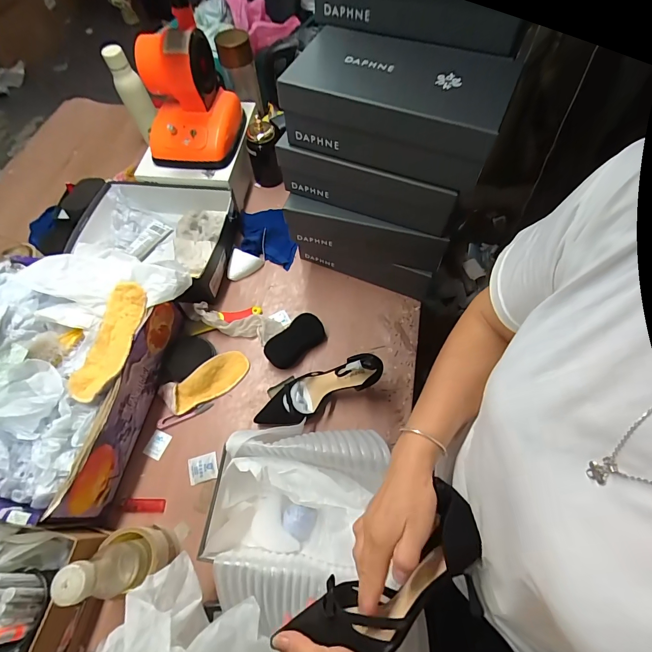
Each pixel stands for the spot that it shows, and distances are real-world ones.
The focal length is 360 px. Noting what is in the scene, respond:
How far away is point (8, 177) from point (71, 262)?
2.013 ft

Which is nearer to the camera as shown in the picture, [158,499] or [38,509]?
[38,509]

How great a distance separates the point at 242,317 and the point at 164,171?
380 mm

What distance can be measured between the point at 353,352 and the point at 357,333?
0.04 meters

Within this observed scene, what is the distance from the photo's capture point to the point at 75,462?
0.50 meters

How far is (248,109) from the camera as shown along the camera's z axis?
0.93 meters

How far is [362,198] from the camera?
0.60 meters

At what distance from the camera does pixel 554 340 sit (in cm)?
26.1

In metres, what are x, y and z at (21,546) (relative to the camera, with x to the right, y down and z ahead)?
(-0.444, 0.321, 0.525)

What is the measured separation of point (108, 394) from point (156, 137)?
1.830 ft

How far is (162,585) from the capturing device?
44.9 cm

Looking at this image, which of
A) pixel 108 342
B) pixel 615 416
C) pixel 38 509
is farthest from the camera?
pixel 108 342

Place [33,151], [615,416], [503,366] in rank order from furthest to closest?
[33,151], [503,366], [615,416]

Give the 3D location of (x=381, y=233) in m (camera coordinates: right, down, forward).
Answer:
(0.098, -0.162, 0.630)

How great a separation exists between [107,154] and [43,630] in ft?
3.59

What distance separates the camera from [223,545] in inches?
21.32

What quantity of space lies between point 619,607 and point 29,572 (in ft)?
2.10

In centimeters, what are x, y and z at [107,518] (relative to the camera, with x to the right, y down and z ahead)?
(-35.8, 31.6, 59.2)

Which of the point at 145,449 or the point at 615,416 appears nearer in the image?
the point at 615,416

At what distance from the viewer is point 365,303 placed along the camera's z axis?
30.43 inches

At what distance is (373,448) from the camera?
552 millimetres

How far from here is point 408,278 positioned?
716mm

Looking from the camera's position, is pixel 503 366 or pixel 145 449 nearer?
pixel 503 366
